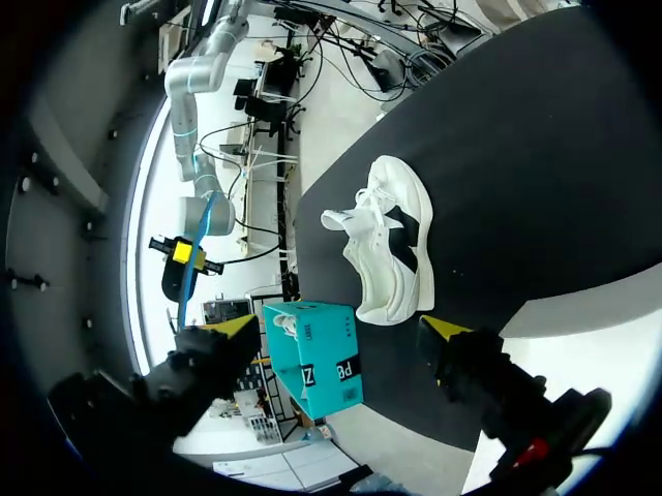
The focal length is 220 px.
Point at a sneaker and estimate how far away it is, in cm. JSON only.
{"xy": [387, 226], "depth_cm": 30.7}
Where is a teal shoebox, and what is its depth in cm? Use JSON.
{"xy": [311, 335], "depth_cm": 46.4}
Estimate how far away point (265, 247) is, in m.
3.207
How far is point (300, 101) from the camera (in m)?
3.157
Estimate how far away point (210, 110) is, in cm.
314.1
